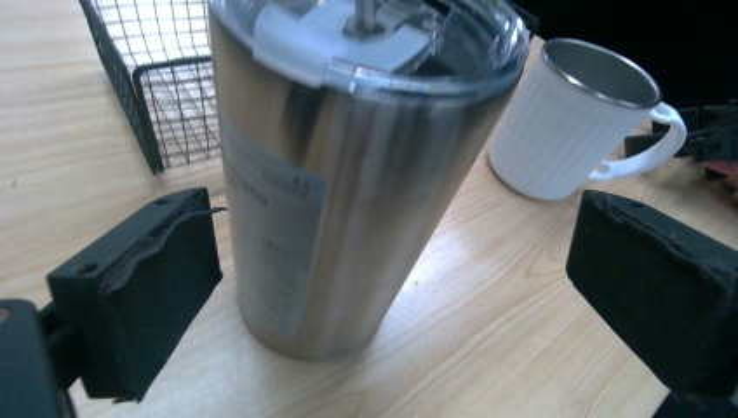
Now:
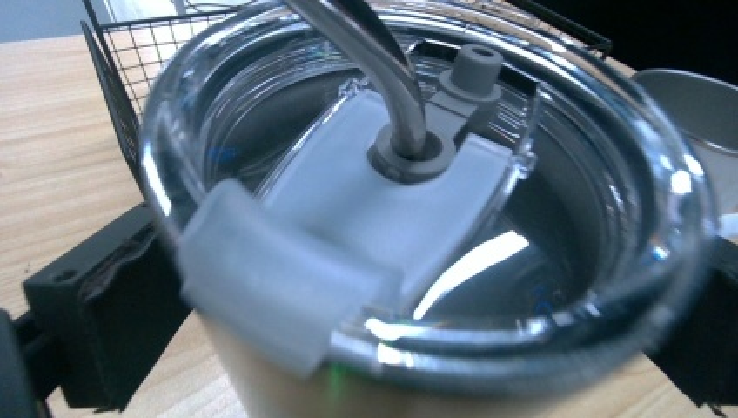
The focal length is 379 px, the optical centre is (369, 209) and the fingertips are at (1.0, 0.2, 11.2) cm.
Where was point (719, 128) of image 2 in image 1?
[608, 85]
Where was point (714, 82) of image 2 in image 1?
[603, 52]
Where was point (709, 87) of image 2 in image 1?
[603, 56]
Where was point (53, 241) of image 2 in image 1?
[36, 162]
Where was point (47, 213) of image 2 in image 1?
[27, 139]
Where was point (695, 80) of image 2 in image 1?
[593, 50]
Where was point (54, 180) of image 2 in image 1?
[31, 110]
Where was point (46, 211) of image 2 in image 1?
[25, 137]
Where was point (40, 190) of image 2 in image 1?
[17, 118]
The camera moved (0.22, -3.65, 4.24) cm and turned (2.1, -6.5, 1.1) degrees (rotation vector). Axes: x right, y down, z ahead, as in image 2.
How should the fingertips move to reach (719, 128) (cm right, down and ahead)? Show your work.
In image 1: (608, 85)
Lens distortion: small
Corrected for the turn = (608, 85) rotated by (-2.1, 6.5, -1.1) degrees = (667, 85)
Shift in x = 667 - 719 = -52 px
Pixels from centre = 667 - 369 = 298 px
Depth = (focal length * move right - pixels from centre * move ahead) / shift = (379 * 0.22 - 298 * 4.24) / (-52) = (83.38 - 1263.52) / (-52) = -1180.14 / (-52) = 22.7 cm
Right of the camera ≈ 21.2 cm
Down from the camera ≈ -4.9 cm
Offset = (right, down, depth) - fingertips = (21.2, -4.9, 22.7) - (1.0, 0.2, 11.2) = (20.2, -5.1, 11.5) cm
Between the fingers? no
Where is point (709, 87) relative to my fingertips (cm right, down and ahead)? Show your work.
In image 1: (603, 56)
Lens distortion: small
Corrected for the turn = (603, 56) rotated by (-2.1, 6.5, -1.1) degrees = (660, 55)
Shift in x = 660 - 709 = -49 px
Pixels from centre = 660 - 369 = 291 px
Depth = (focal length * move right - pixels from centre * move ahead) / shift = (379 * 0.22 - 291 * 4.24) / (-49) = (83.38 - 1233.84) / (-49) = -1150.46 / (-49) = 23.5 cm
Right of the camera ≈ 21.3 cm
Down from the camera ≈ -7.6 cm
Offset = (right, down, depth) - fingertips = (21.3, -7.6, 23.5) - (1.0, 0.2, 11.2) = (20.3, -7.8, 12.3) cm
Between the fingers? no
